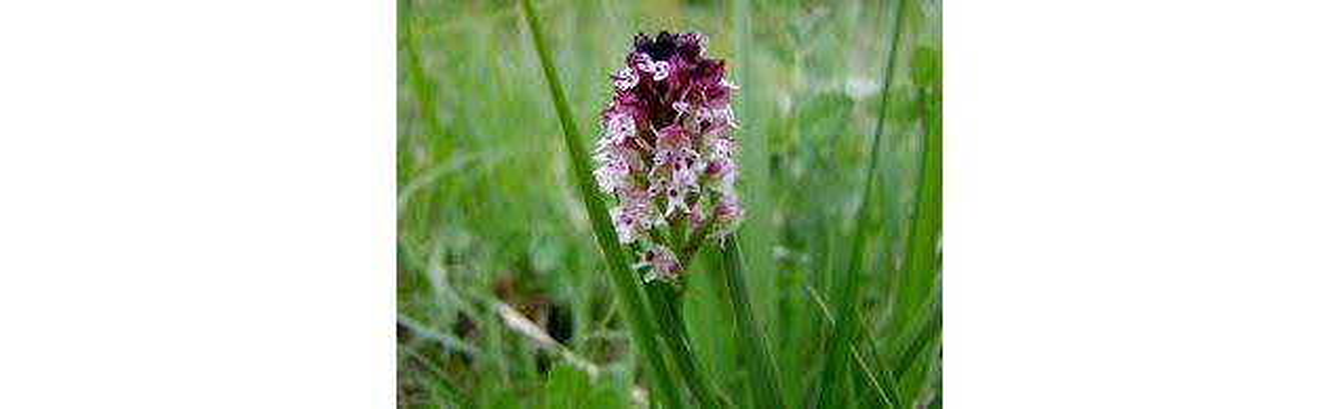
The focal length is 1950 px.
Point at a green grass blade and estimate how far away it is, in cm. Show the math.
Pixel: (924, 245)
Edges: (903, 369), (939, 102)
Size in the image = sqrt((939 - 903)^2 + (369 - 102)^2) = 269 px
Real size: about 4.8 cm
Distance = focal length * real size / size in the image = 1950 * 4.8 / 269 = 34.8 cm
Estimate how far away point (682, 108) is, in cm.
29.3
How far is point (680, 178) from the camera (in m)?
0.295
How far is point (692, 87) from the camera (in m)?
0.294
